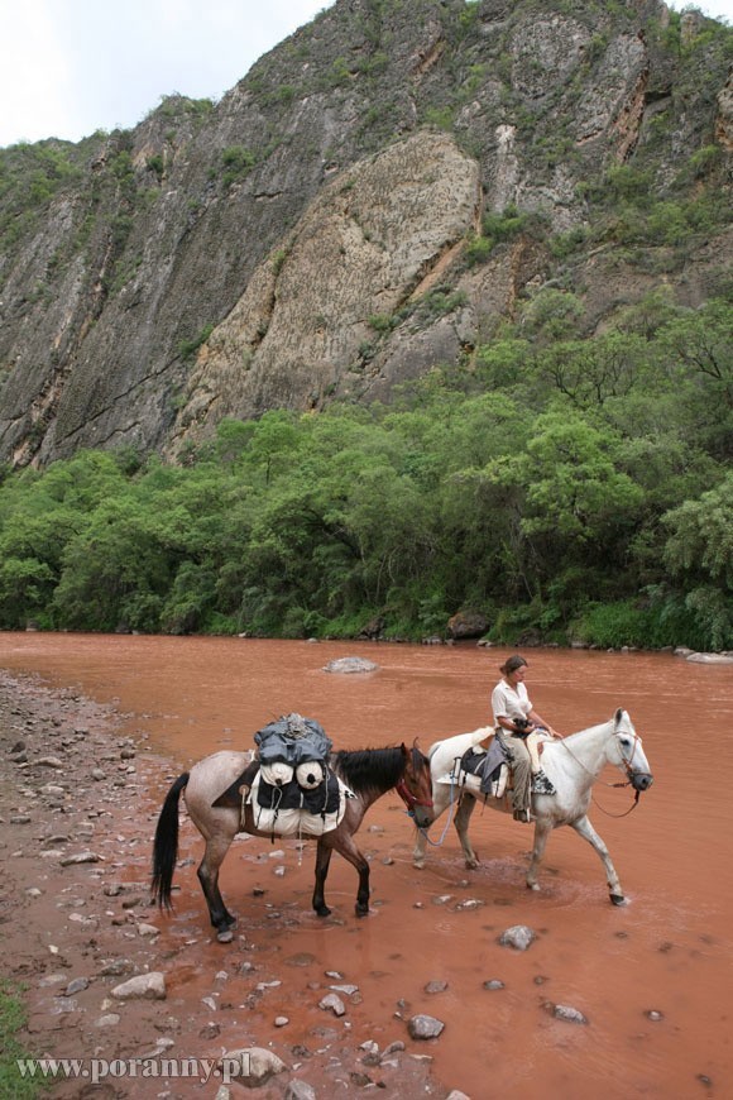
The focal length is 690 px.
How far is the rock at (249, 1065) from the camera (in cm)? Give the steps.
Edge pixels: (222, 1072), (284, 1063)
True span ~ 29.4 cm
Apparent span = sqrt((284 - 222)**2 + (1072 - 1063)**2) = 63 px
Distance from the camera = focal length * true span / apparent span = 690 * 29.4 / 63 = 322.0 cm
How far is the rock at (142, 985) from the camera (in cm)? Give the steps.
Edge pixels: (111, 990), (166, 990)
True span ~ 29.8 cm
Apparent span = 166 - 111 = 55 px
Distance from the camera = focal length * true span / apparent span = 690 * 29.8 / 55 = 373.9 cm
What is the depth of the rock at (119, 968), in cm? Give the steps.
Edge pixels: (100, 970), (135, 966)
True span ~ 20.9 cm
Apparent span = sqrt((135 - 100)**2 + (970 - 966)**2) = 35 px
Distance from the camera = focal length * true span / apparent span = 690 * 20.9 / 35 = 412.0 cm
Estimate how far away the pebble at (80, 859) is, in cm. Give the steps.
Edge pixels: (60, 861), (100, 856)
True span ~ 33.4 cm
Apparent span = sqrt((100 - 60)**2 + (861 - 856)**2) = 40 px
Distance from the camera = focal length * true span / apparent span = 690 * 33.4 / 40 = 576.1 cm
